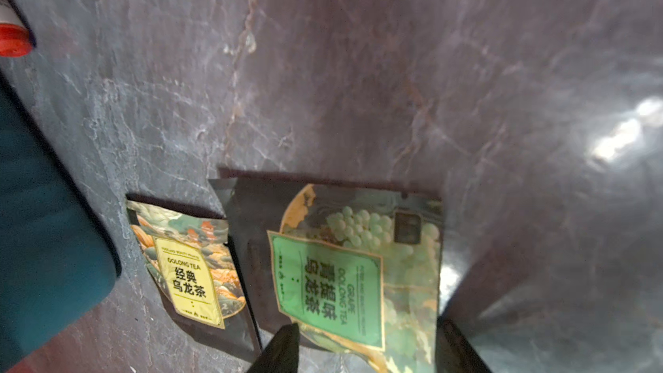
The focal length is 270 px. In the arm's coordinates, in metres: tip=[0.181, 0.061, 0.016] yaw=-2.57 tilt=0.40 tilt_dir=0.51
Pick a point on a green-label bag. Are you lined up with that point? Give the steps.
Green-label bag: pixel (337, 277)
Spot straight below the gripper: (370, 328)
Offset right in the picture ≈ -0.015 m
Offset up in the picture ≈ 0.016 m
Picture right, in the arm's axes = (cos(yaw), sin(yaw)) = (cos(-2.57), sin(-2.57)) = (-0.841, -0.541)
Picture up, in the arm's axes = (-sin(yaw), cos(yaw)) = (0.541, -0.841)
Move = offset right × picture right + offset up × picture up = -0.015 × (-0.841, -0.541) + 0.016 × (0.541, -0.841) = (0.021, -0.005) m
New position = tip + move = (0.181, 0.061) + (0.021, -0.005) = (0.202, 0.056) m
Distance to move = √(0.021² + (-0.005)²) = 0.022 m
Lined up (within 0.02 m)? 0.022 ≥ 0.02, so no
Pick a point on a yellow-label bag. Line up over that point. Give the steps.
Yellow-label bag: pixel (188, 273)
Spot straight below the gripper: (370, 328)
Offset right in the picture ≈ -0.105 m
Offset up in the picture ≈ -0.013 m (as if seen from straight overhead; perspective puts the point's pixel above the landing spot)
Picture right, in the arm's axes = (cos(yaw), sin(yaw)) = (cos(-2.57), sin(-2.57)) = (-0.841, -0.541)
Picture up, in the arm's axes = (-sin(yaw), cos(yaw)) = (0.541, -0.841)
Move = offset right × picture right + offset up × picture up = -0.105 × (-0.841, -0.541) + (-0.013) × (0.541, -0.841) = (0.081, 0.068) m
New position = tip + move = (0.181, 0.061) + (0.081, 0.068) = (0.262, 0.129) m
Distance to move = √(0.081² + 0.068²) = 0.106 m
Lined up before the move (within 0.02 m)? 0.106 ≥ 0.02, so no
